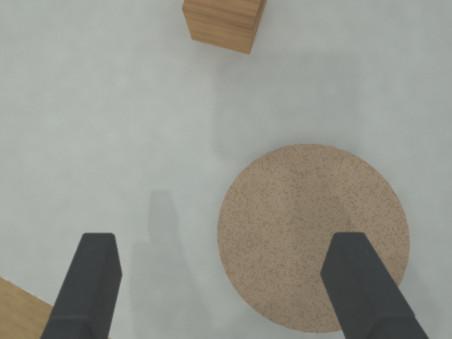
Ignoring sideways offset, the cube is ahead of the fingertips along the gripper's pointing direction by 3 in.
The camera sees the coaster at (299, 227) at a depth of 6 in.
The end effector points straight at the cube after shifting 0 in right and 3 in up.
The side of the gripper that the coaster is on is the right.
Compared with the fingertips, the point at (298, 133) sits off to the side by 2 in right.
